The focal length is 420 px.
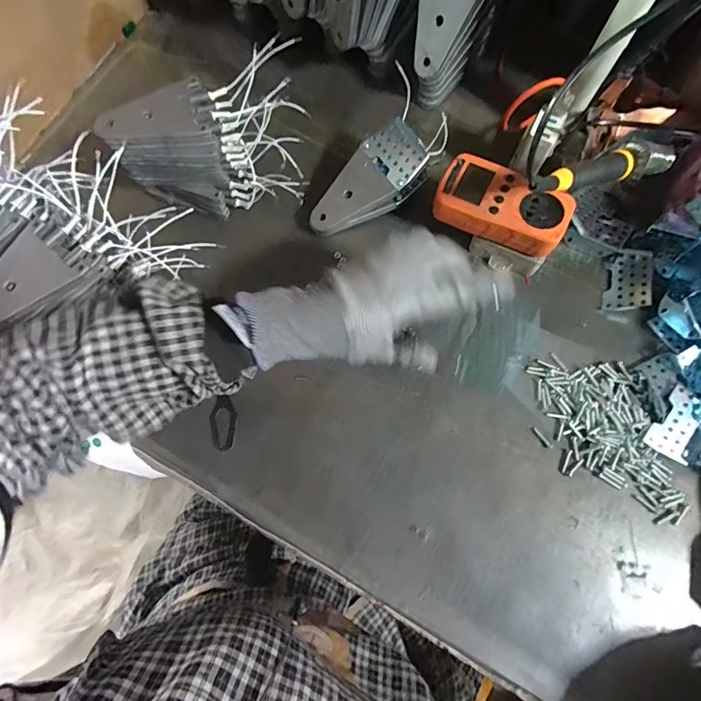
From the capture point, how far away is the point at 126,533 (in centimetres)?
121.2

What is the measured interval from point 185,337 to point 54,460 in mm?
119

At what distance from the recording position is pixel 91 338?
277mm

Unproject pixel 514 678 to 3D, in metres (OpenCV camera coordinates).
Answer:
(0.140, 0.279, 0.357)

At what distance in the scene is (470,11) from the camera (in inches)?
16.89

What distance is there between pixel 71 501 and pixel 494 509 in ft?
4.281

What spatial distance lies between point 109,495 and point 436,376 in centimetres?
121.2

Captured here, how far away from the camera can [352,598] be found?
43.5 cm

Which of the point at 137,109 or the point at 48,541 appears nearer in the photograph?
the point at 137,109

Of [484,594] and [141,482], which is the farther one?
[141,482]

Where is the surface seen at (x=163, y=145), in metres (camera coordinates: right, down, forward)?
(-0.177, -0.193, 0.394)

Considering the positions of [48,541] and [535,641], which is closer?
[535,641]

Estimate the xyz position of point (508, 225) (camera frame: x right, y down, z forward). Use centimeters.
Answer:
(15.3, -12.1, 40.4)

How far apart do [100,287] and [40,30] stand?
36.5 cm

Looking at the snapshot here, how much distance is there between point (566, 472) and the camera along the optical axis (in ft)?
1.316

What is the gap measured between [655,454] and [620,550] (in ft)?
0.315

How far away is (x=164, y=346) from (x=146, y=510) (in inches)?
46.17

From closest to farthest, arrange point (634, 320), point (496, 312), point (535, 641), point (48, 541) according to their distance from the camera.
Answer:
point (496, 312) < point (535, 641) < point (634, 320) < point (48, 541)

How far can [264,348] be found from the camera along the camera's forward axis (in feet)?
1.004

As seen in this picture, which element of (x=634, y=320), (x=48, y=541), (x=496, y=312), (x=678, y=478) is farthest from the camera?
(x=48, y=541)

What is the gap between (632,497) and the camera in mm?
395

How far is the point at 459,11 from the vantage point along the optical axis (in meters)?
0.426

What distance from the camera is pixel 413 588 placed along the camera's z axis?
1.226 ft
